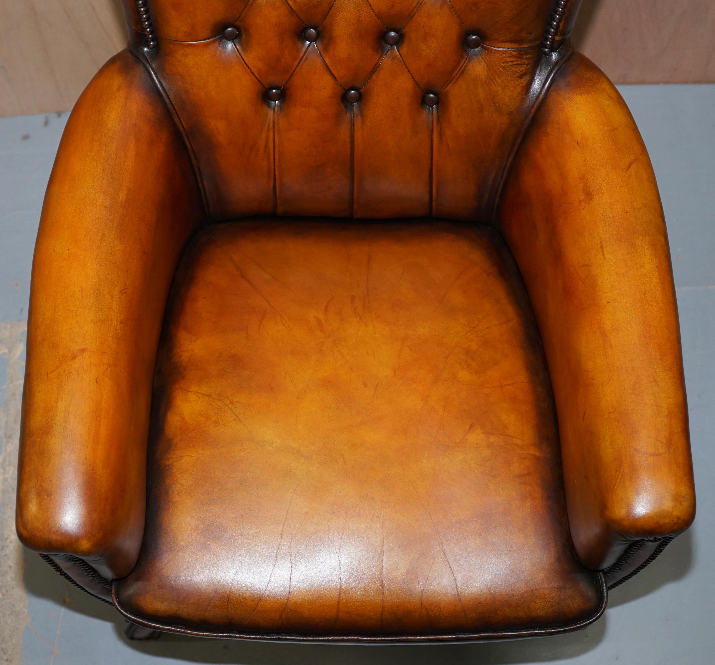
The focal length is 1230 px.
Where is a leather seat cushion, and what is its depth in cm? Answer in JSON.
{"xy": [355, 441], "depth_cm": 136.6}
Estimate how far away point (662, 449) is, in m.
1.229
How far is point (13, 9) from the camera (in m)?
1.831
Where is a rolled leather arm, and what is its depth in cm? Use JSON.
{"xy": [603, 318], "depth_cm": 129.8}
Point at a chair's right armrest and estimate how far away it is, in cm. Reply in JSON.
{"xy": [102, 319], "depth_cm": 128.7}
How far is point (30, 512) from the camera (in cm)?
120.2
